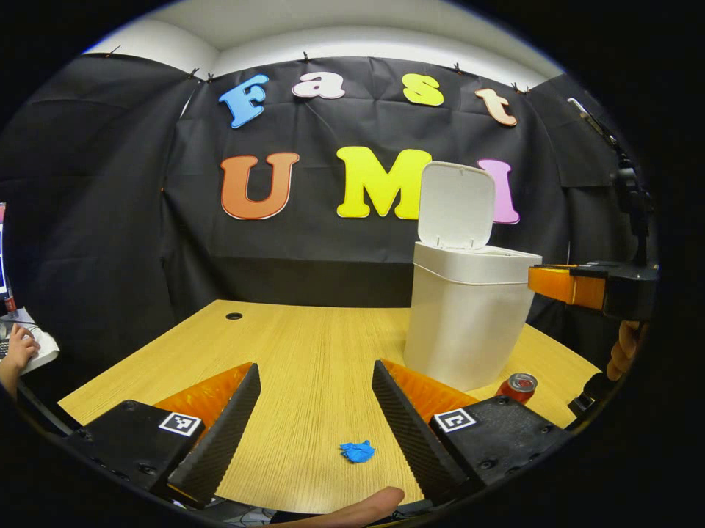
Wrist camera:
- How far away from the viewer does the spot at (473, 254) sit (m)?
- about 0.271 m
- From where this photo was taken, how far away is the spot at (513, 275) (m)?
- about 0.273 m
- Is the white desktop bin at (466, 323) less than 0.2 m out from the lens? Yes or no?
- no
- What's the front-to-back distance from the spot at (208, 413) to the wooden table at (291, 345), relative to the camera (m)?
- about 0.416 m
